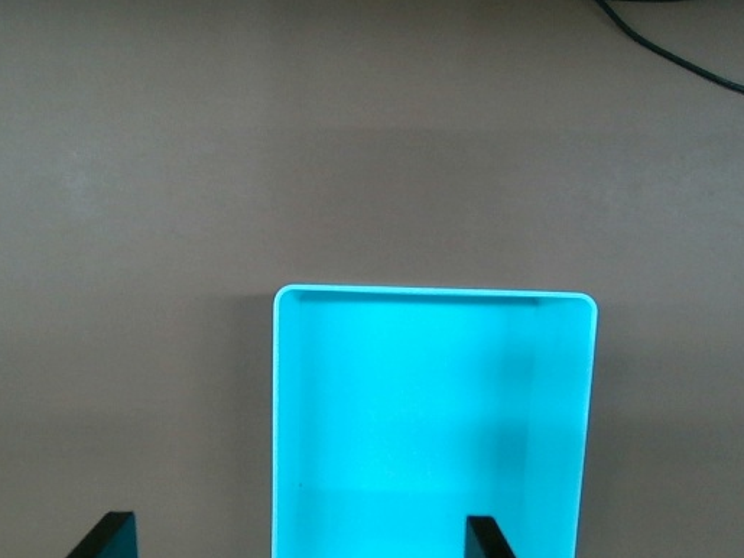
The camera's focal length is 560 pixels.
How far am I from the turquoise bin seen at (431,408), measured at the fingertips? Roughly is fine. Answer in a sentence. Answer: The distance separating the turquoise bin from the fingertips is 37 cm.
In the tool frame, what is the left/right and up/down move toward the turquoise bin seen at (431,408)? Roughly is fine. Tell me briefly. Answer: It's 10 cm right and 6 cm down.
